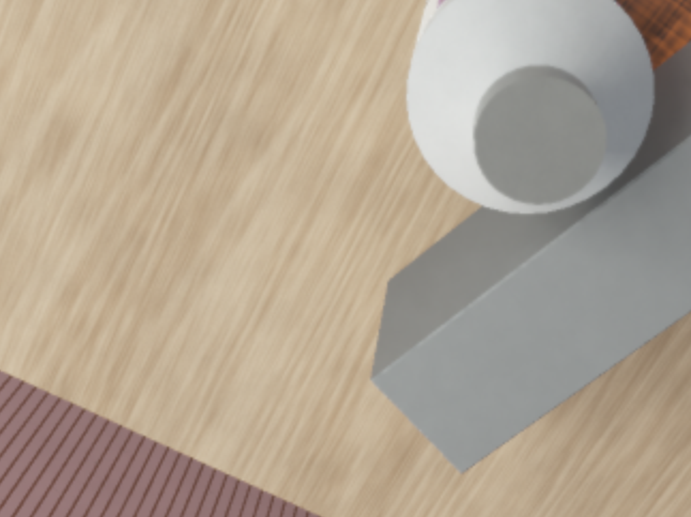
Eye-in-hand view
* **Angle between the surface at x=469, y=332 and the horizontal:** 0 deg
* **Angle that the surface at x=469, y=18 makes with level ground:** 56 deg
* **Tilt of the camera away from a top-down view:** 23 deg
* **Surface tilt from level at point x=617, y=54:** 56 deg
